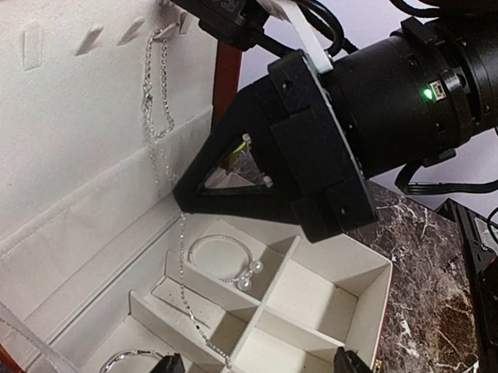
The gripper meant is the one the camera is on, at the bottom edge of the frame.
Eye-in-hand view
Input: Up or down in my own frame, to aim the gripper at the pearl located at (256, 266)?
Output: Down
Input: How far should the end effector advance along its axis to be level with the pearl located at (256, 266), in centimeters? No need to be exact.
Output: Roughly 17cm
